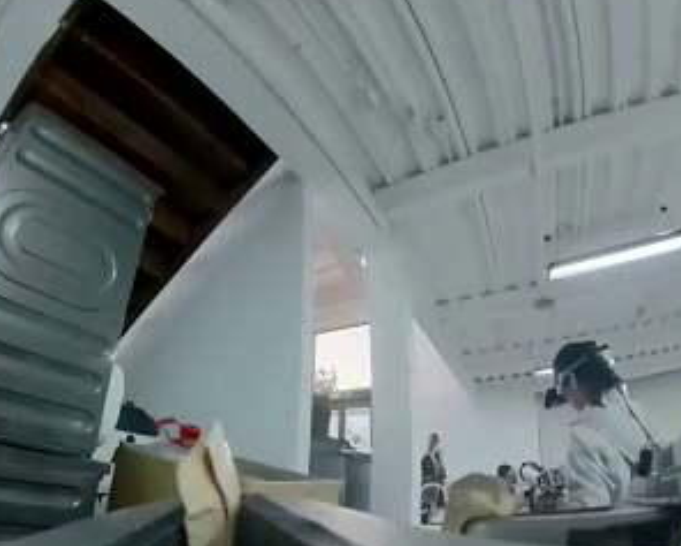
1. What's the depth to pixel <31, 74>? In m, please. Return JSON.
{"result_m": 0.998}
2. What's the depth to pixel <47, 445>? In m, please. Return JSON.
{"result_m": 0.482}
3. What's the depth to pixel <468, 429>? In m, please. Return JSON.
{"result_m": 6.523}
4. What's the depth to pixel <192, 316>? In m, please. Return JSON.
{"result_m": 1.887}
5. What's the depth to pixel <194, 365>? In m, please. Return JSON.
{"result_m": 1.693}
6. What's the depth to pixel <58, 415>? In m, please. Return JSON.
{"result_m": 0.528}
